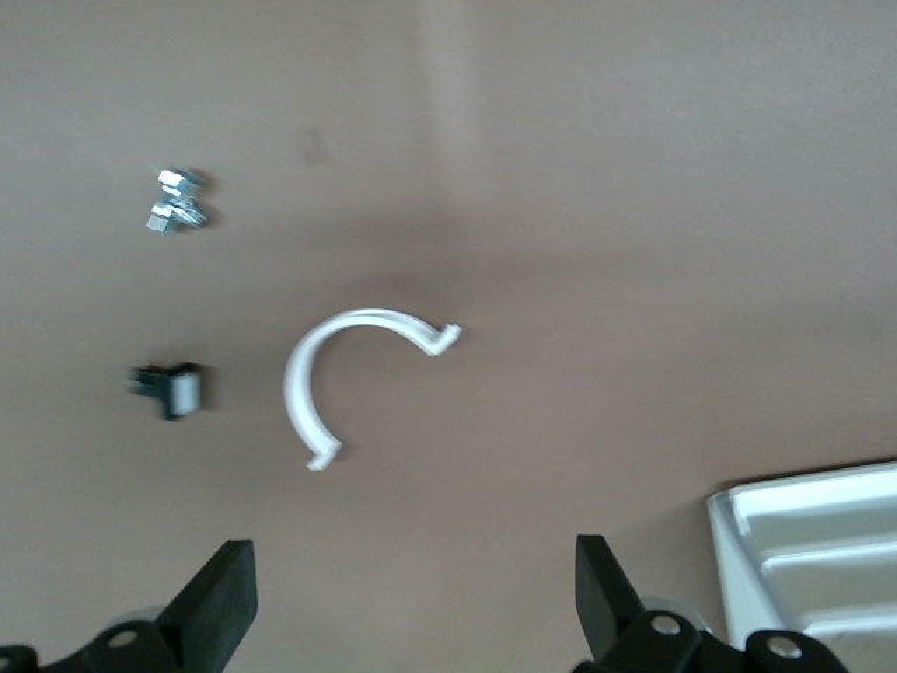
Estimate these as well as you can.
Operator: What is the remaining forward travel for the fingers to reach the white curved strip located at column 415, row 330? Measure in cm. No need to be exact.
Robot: 31 centimeters.
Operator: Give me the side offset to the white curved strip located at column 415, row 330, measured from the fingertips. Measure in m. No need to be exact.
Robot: 0.02 meters left.
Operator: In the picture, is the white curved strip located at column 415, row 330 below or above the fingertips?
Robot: Above.
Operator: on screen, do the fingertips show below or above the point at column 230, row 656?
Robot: Above.
